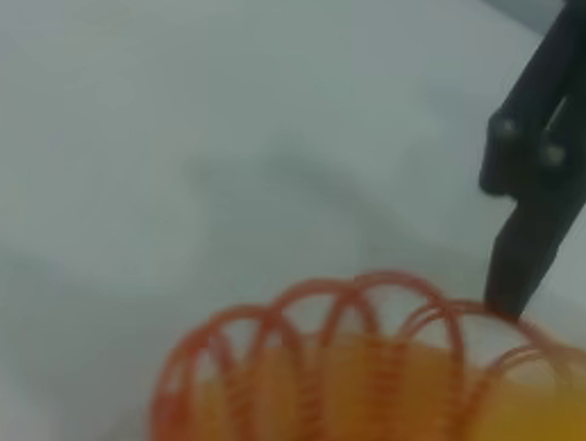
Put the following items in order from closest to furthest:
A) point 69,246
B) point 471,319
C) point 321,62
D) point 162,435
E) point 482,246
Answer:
1. point 162,435
2. point 69,246
3. point 471,319
4. point 482,246
5. point 321,62

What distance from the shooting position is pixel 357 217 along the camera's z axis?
53.3 cm

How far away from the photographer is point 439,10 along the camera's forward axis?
860 millimetres

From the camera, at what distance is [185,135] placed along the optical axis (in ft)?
1.730

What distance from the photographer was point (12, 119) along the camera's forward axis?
472 millimetres

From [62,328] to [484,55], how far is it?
1.613ft

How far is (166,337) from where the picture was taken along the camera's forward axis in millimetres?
398

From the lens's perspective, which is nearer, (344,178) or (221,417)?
(221,417)

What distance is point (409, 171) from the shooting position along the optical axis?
1.976 ft

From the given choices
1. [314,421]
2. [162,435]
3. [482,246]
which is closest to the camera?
[162,435]

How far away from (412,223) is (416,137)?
100 millimetres

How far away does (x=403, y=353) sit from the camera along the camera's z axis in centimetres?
37.4

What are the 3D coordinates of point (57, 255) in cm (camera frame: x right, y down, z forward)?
(-7.0, 1.0, 40.8)

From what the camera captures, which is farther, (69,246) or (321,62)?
(321,62)

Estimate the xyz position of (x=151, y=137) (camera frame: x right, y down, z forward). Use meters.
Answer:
(-0.053, -0.031, 0.511)

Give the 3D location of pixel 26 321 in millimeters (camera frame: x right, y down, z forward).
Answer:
(-72, 28, 372)

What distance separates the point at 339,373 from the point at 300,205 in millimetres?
172

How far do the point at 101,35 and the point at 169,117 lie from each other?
0.064m

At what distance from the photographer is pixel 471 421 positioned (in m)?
0.370

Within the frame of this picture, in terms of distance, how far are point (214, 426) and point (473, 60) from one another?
0.517 m

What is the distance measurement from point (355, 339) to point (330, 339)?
0.41 inches

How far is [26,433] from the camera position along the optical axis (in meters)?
0.332

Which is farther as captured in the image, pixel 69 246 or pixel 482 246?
pixel 482 246
